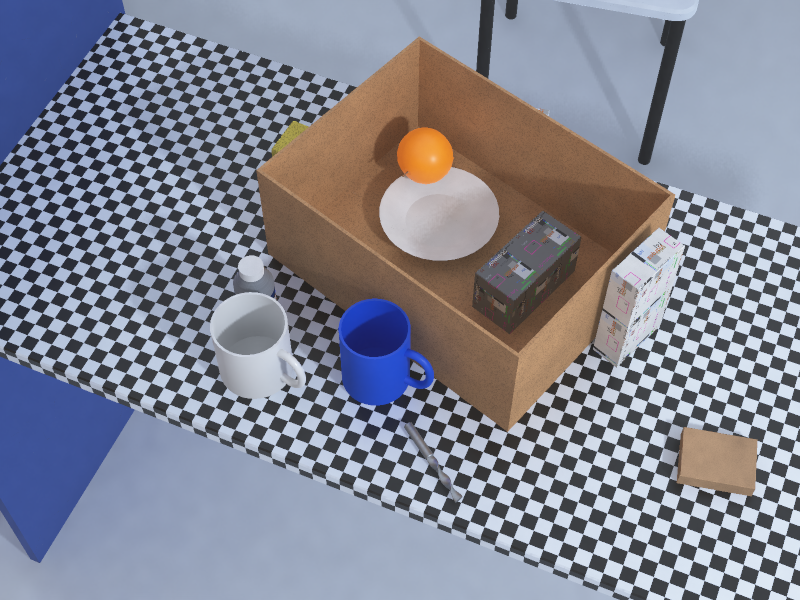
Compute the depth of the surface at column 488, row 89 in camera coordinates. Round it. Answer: 161 centimetres
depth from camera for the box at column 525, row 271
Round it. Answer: 154 centimetres
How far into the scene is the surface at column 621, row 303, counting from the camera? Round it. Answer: 146 centimetres
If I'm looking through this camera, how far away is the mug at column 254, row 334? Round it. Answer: 158 centimetres
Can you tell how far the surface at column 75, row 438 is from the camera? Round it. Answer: 226 centimetres
